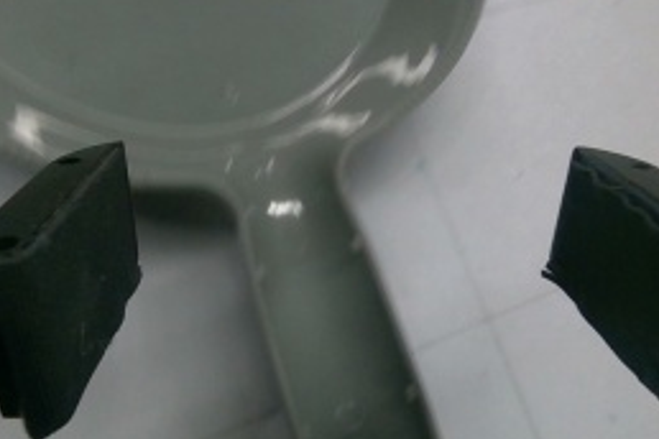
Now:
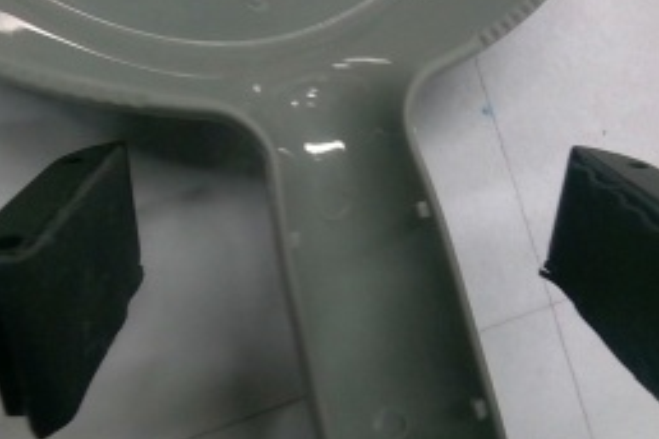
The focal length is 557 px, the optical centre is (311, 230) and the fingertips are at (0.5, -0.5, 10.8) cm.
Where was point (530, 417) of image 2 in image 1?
[477, 415]
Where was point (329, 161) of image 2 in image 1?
[288, 215]
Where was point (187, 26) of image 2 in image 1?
[173, 119]
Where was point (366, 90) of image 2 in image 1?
[316, 156]
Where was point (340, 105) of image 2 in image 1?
[294, 170]
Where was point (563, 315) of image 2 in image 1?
[500, 328]
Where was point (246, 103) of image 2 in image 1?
[222, 174]
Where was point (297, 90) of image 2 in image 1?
[261, 161]
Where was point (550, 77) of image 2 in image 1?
[471, 135]
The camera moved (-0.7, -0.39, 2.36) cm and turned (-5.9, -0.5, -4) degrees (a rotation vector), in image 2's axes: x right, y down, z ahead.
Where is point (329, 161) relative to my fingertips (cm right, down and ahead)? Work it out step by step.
Match in image 1: (288, 215)
Lens distortion: small
Corrected for the turn = (288, 215) rotated by (5.9, 0.5, 4) degrees = (296, 156)
Disparity in x = 296 - 329 = -33 px
Pixels from centre = 296 - 311 = -15 px
Depth = (focal length * move right - pixels from centre * move ahead) / disparity = (557 * (-0.7) - (-15) * 2.36) / (-33) = (-389.9 - (-35.4)) / (-33) = -354.5 / (-33) = 10.7 cm
Right of the camera = (x - centre x) * depth / focal length = (329 - 311) * 10.7 / 557 = 0.3 cm
Down from the camera = (y - centre y) * depth / focal length = (161 - 230) * 10.7 / 557 = -1.3 cm
Offset = (right, down, depth) - fingertips = (0.3, -1.3, 10.7) - (0.5, -0.5, 10.8) = (-0.2, -0.8, -0.1) cm
Would closing now pinch that exact spot? yes
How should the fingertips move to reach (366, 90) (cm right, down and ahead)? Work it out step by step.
Match in image 1: (316, 156)
Lens distortion: small
Corrected for the turn = (316, 156) rotated by (5.9, 0.5, 4) degrees = (328, 97)
Disparity in x = 328 - 366 = -38 px
Pixels from centre = 328 - 311 = 17 px
Depth = (focal length * move right - pixels from centre * move ahead) / disparity = (557 * (-0.7) - 17 * 2.36) / (-38) = (-389.9 - 40.12) / (-38) = -430.02 / (-38) = 11.3 cm
Right of the camera = (x - centre x) * depth / focal length = (366 - 311) * 11.3 / 557 = 1.1 cm
Down from the camera = (y - centre y) * depth / focal length = (90 - 230) * 11.3 / 557 = -2.8 cm
Offset = (right, down, depth) - fingertips = (1.1, -2.8, 11.3) - (0.5, -0.5, 10.8) = (0.6, -2.3, 0.5) cm
Would closing now pinch that exact spot? no
